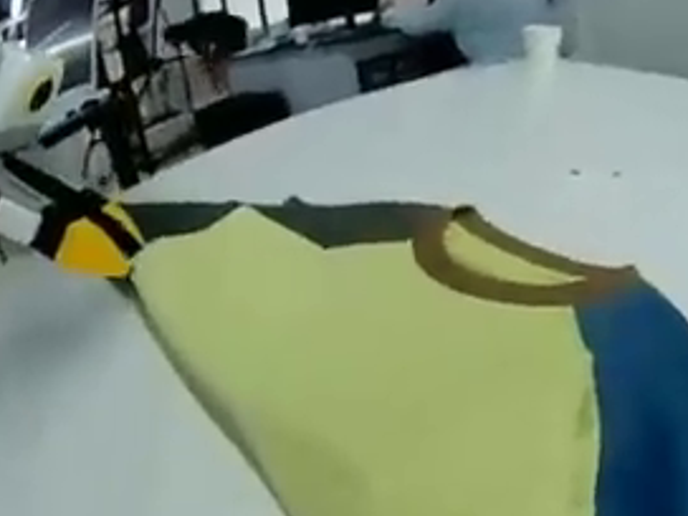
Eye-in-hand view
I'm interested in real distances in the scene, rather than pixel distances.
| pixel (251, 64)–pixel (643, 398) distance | 2782 millimeters |
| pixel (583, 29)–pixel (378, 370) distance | 1047 millimeters |
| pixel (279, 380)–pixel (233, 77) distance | 2878 millimeters |
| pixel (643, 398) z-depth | 174 millimeters |
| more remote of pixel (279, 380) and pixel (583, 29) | pixel (583, 29) |
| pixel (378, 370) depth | 222 millimeters |
